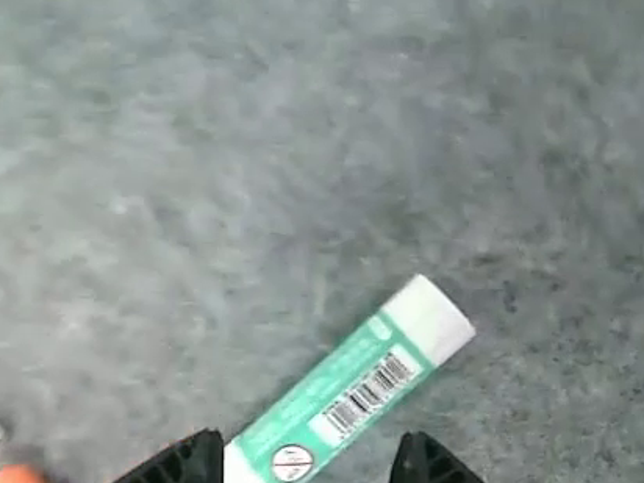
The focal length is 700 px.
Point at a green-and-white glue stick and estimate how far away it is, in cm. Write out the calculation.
Position in the image: (416, 332)
Opposite edges: (295, 385), (349, 444)
Span in the image = √((349 − 295)² + (444 − 385)²) = 80 px
Real span ≈ 1.9 cm
Distance from the camera = focal length × real span / span in the image = 700 × 1.9 / 80 = 16.6 cm
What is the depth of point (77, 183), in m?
0.197
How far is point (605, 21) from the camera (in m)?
0.177
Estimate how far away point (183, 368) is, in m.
0.191
